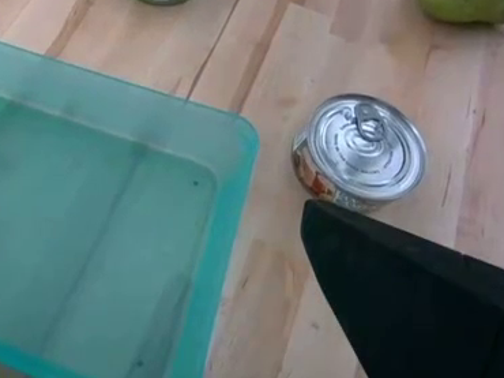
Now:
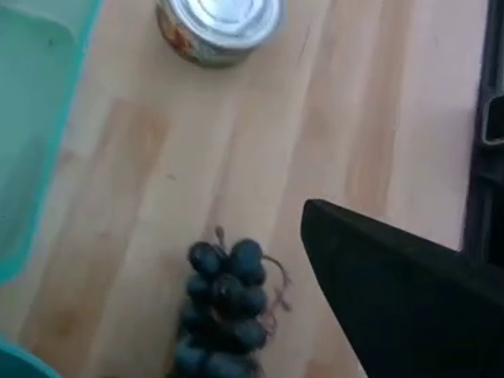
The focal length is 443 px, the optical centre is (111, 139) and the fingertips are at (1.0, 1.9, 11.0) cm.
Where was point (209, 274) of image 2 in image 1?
out of view
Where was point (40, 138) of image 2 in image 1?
[184, 273]
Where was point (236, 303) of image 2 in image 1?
out of view
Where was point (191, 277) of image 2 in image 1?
out of view
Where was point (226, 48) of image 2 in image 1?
[368, 197]
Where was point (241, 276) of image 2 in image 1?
out of view
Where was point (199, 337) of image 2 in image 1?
out of view
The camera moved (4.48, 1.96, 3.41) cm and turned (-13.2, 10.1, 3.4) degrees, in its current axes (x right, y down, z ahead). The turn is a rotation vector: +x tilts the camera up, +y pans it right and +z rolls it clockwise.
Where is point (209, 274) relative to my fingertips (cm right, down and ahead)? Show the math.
Same point in image 1: out of view, so can't triangulate
Estimated depth ≈ 24.4 cm
Right of the camera = (x - centre x) × depth / focal length = (209 - 111) × 24.4 / 443 = 5.4 cm
Down from the camera = (y - centre y) × depth / focal length = (274 - 139) × 24.4 / 443 = 7.4 cm
From the fingertips = (right, down, depth) - fingertips = (5.4, 7.4, 24.4) - (1.0, 1.9, 11.0) = (4.4, 5.5, 13.4) cm
Between the fingers? no
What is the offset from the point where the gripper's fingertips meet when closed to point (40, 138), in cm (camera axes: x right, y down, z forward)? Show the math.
Same point in image 1: (184, 273)
Lens distortion: small
Without the rotation = (184, 273) rotated by (13.2, -10.1, -3.4) degrees = (108, 164)
Disparity in x = 108 - 40 = 68 px
Pixels from centre = 108 - 111 = -3 px
Depth = (focal length × move right - pixels from centre × move ahead) / disparity = (443 × 4.48 - (-3) × 3.41) / 68 = (1984.64 - (-10.23)) / 68 = 1994.87 / 68 = 29.3 cm
Right of the camera = (x - centre x) × depth / focal length = (40 - 111) × 29.3 / 443 = -4.7 cm
Down from the camera = (y - centre y) × depth / focal length = (138 - 139) × 29.3 / 443 = -0.1 cm
From the fingertips = (right, down, depth) - fingertips = (-4.7, -0.1, 29.3) - (1.0, 1.9, 11.0) = (-5.7, -2.0, 18.3) cm
Between the fingers? no
